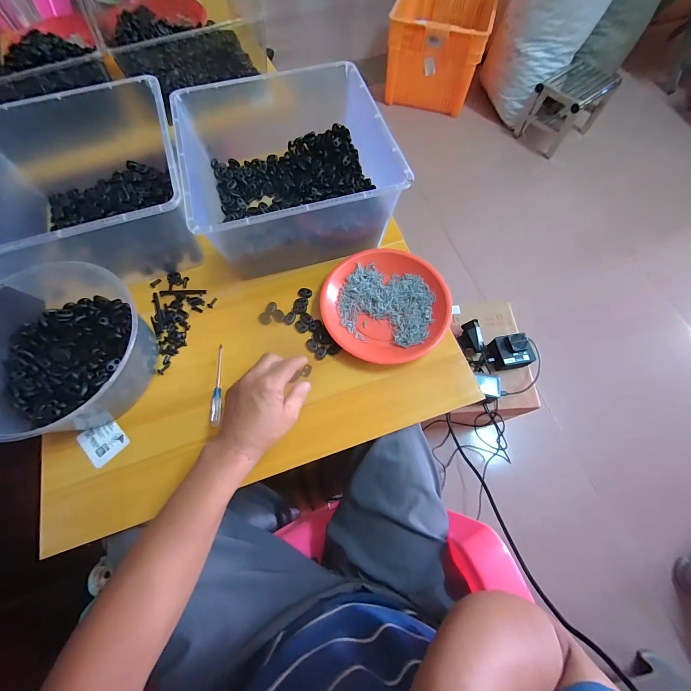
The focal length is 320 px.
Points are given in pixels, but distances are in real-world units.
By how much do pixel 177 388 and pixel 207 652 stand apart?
1.070ft

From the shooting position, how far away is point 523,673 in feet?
0.70

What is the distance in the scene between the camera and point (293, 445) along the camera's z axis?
44.0 cm

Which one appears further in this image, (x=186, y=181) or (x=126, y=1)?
(x=126, y=1)

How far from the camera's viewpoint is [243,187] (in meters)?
0.58

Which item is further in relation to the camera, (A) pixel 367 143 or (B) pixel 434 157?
(B) pixel 434 157

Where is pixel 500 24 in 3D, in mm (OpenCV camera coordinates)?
(658, -1359, 1340)

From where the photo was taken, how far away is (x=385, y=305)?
1.629ft

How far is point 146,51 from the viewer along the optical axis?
69.1 centimetres

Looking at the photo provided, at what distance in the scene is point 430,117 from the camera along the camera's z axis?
1.70 m

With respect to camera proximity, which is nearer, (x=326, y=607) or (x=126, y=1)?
(x=326, y=607)

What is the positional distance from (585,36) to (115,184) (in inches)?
71.15

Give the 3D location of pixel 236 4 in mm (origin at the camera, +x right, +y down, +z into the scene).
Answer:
(-255, -798, 741)

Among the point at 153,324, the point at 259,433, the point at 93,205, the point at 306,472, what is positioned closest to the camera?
the point at 259,433

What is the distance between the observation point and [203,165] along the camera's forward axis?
538mm

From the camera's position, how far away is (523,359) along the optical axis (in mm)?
710

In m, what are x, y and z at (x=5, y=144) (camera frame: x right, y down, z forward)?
(-0.560, -0.331, 0.520)

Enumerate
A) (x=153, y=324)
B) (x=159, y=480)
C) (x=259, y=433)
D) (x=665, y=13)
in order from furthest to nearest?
(x=665, y=13), (x=153, y=324), (x=159, y=480), (x=259, y=433)

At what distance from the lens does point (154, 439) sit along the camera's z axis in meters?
0.44

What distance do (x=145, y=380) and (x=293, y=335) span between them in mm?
217

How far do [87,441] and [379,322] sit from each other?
0.44 meters

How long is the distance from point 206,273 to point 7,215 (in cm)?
32.2

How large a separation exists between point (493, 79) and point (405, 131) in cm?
51.2
